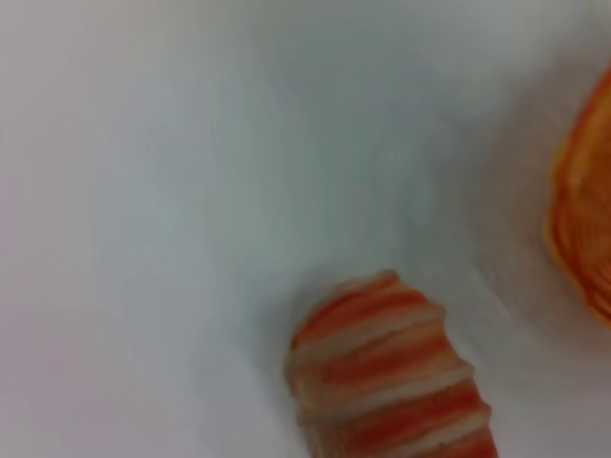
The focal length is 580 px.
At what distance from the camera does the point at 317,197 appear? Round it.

Close to 25 cm.

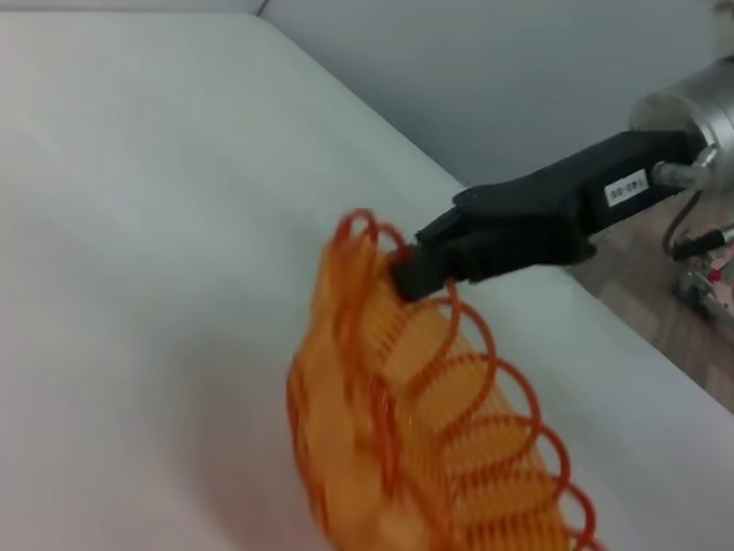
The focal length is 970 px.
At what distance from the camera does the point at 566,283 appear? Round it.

Close to 78 cm.

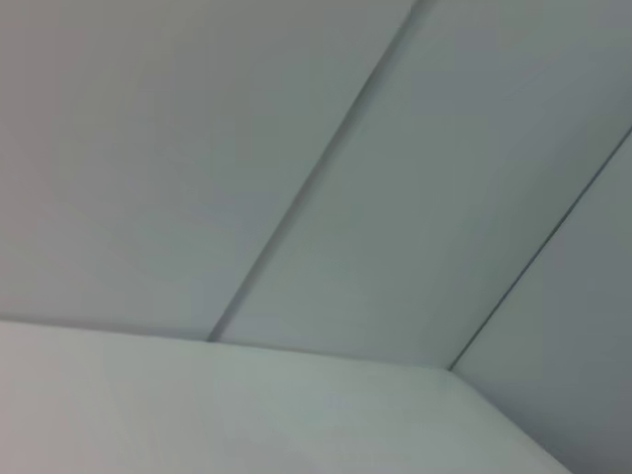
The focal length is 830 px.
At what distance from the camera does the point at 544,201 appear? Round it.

Close to 82 cm.

